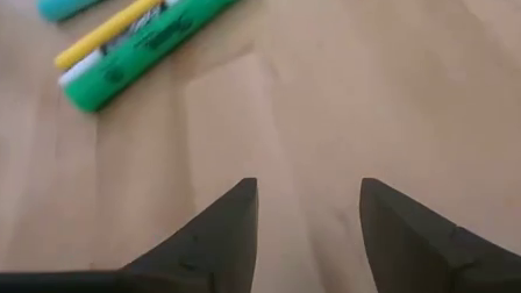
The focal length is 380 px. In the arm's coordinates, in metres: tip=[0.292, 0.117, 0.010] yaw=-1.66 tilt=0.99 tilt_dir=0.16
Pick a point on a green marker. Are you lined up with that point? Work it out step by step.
Green marker: at (159, 29)
Where the gripper would land if lowered vertically: (335, 225)
Gap right in the picture ~ -0.081 m
Gap up in the picture ~ 0.110 m
Picture right, in the arm's axes = (cos(yaw), sin(yaw)) = (cos(-1.66), sin(-1.66)) = (-0.089, -0.996)
Picture up, in the arm's axes = (-sin(yaw), cos(yaw)) = (0.996, -0.089)
Move = gap right * picture right + gap up * picture up = -0.081 * (-0.089, -0.996) + 0.110 * (0.996, -0.089) = (0.117, 0.071) m
Target = tip + move = (0.292, 0.117) + (0.117, 0.071) = (0.409, 0.188) m
Distance to move = sqrt(0.117**2 + 0.071**2) = 0.137 m
Lined up (within 0.02 m)? 0.137 >= 0.02, so no
